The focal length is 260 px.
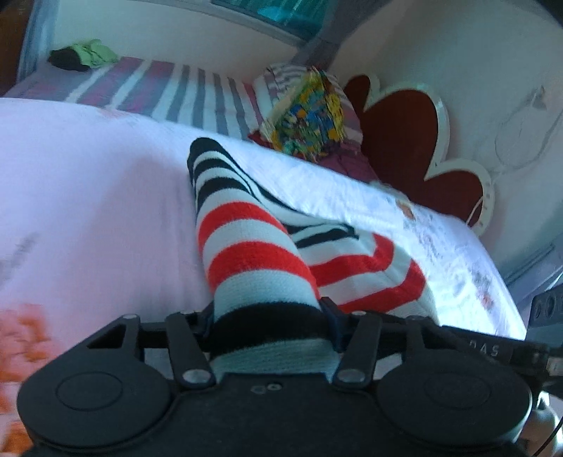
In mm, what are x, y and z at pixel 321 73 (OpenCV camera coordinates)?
(255, -925, 1225)

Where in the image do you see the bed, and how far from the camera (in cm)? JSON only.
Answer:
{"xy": [87, 197], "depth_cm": 19.7}

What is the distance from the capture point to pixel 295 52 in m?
1.472

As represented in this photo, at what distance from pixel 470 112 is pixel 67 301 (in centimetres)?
154.6

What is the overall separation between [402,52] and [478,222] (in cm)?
131.3

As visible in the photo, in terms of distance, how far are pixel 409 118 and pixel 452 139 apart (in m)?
0.287

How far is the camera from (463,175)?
938 millimetres

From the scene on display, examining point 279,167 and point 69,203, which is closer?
point 69,203

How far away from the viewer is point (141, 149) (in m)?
0.275

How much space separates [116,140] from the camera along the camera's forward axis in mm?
265

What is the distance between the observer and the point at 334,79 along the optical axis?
1359mm

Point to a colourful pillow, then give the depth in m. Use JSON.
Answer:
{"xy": [310, 116], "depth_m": 1.144}

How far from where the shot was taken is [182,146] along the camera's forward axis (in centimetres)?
31.5

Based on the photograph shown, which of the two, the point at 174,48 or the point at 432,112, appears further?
the point at 174,48

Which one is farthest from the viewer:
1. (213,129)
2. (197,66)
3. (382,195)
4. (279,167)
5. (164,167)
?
(197,66)

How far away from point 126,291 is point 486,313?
2.299ft

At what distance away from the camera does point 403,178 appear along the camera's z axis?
1.240 m

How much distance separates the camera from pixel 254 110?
126.2 cm

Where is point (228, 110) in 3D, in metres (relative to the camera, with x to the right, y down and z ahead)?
(-0.225, -0.622, 1.131)

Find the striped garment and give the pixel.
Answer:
(253,253)
